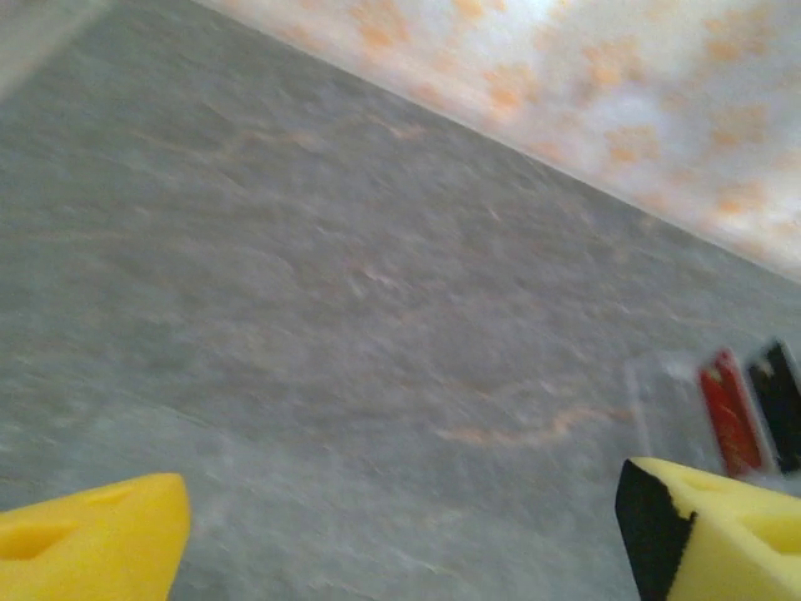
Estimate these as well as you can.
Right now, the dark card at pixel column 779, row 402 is 368 millimetres from the gripper tips.
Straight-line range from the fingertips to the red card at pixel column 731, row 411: 364 millimetres.
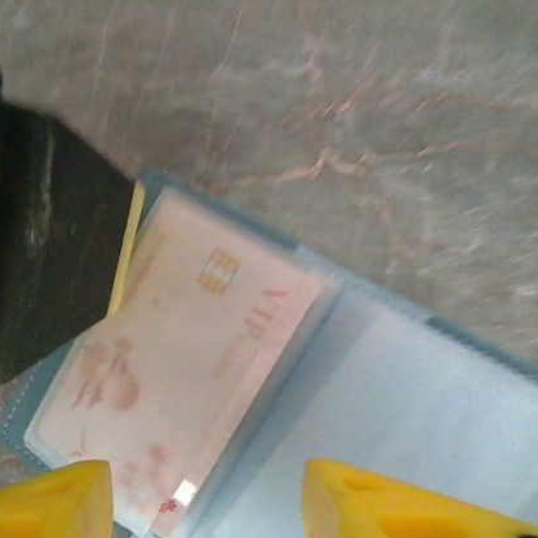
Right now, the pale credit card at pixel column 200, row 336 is 58 millimetres from the gripper tips.
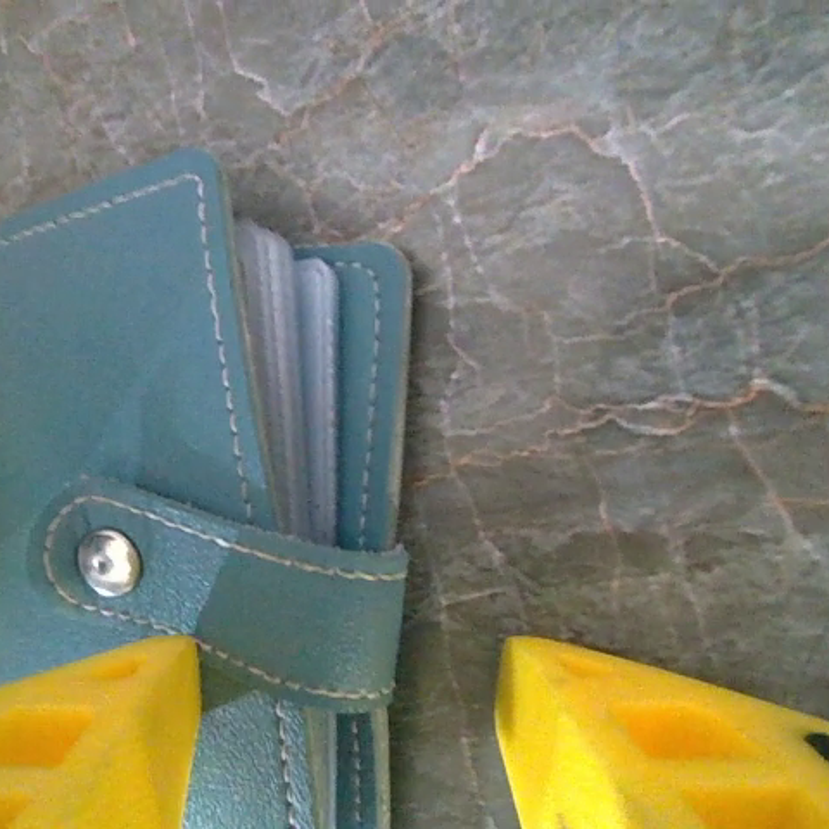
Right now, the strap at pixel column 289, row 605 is 17 millimetres from the gripper tips.
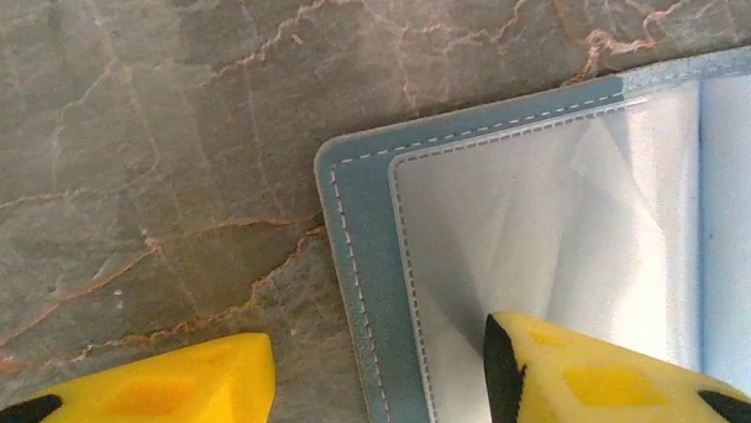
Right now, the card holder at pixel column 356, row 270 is 14 millimetres from the gripper tips.
